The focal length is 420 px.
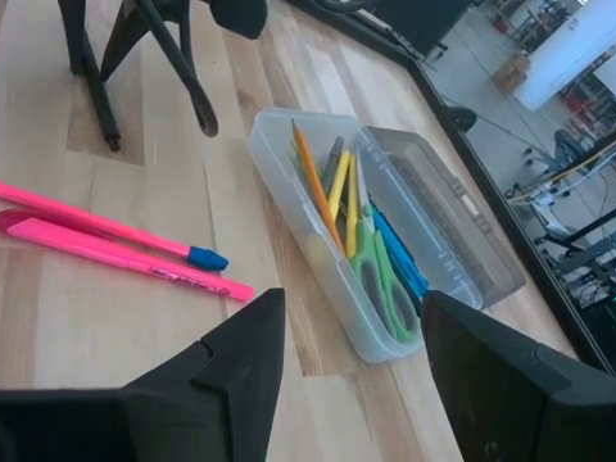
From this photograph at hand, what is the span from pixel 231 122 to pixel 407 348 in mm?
235

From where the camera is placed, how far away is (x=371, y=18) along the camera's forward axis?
0.77 m

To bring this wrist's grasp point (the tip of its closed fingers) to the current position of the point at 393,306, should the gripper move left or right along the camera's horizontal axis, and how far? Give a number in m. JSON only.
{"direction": "right", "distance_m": 0.049}

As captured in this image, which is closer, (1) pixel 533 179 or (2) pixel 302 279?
(2) pixel 302 279

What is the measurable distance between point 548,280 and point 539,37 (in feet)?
16.96

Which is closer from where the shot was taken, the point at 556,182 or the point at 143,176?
the point at 143,176

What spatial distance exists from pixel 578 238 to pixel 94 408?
3.63 metres

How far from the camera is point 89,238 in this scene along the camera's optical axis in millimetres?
217

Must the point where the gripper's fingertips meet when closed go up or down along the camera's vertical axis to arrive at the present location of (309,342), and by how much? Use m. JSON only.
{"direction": "down", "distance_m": 0.053}

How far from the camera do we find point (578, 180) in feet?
10.80

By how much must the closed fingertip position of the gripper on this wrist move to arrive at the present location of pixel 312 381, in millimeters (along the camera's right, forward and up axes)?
(-10, 146, -73)

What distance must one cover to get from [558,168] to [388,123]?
3.42 m

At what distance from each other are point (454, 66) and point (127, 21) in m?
5.17

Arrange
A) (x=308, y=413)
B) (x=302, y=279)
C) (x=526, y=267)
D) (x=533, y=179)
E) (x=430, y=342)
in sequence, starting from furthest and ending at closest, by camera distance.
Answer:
(x=533, y=179)
(x=526, y=267)
(x=302, y=279)
(x=308, y=413)
(x=430, y=342)

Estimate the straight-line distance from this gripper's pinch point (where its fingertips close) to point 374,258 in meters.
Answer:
0.21

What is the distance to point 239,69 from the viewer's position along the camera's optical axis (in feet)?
1.39

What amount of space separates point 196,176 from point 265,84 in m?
0.18

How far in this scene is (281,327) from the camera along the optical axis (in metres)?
0.10

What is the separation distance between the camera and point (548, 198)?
333.0 centimetres

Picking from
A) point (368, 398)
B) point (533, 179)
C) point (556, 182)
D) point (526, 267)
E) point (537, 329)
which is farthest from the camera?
point (533, 179)

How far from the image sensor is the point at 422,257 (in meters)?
0.37

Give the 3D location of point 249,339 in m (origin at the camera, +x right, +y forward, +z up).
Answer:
(-0.010, 0.075, -0.020)

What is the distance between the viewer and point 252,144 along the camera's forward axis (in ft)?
1.11

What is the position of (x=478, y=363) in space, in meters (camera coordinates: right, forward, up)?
(0.032, 0.076, -0.025)

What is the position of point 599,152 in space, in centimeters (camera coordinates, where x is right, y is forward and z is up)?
(204.2, 285.8, 55.2)

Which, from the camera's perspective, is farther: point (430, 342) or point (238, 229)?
point (238, 229)

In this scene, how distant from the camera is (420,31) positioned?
159.66 inches
